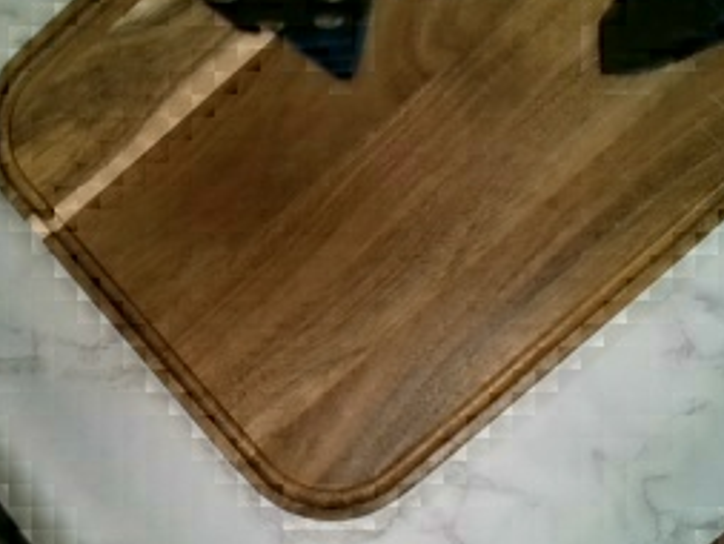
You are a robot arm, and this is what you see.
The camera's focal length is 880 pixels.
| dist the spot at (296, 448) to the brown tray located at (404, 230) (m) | 0.124 |
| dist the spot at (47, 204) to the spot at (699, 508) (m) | 0.371 |
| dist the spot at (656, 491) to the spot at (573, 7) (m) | 0.249 |
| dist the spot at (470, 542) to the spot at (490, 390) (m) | 0.079 |
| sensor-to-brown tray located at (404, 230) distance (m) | 0.456 |
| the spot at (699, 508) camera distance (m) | 0.450 |
